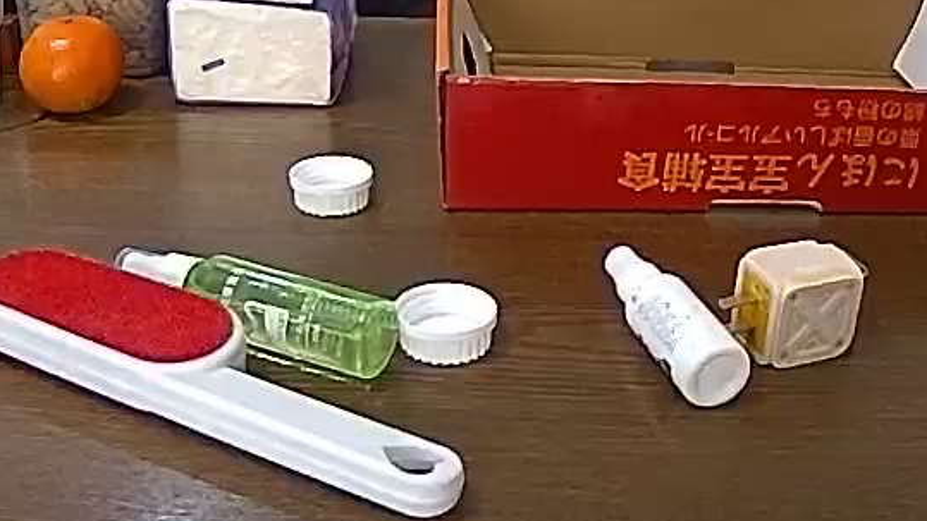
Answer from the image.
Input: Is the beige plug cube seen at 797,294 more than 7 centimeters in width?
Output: nope
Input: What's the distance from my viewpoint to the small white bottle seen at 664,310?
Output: Close to 50.8 centimeters.
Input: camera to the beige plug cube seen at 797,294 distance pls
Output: Depth: 50.6 centimeters.
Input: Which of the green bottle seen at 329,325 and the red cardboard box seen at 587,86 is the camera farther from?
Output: The farther one is the red cardboard box.
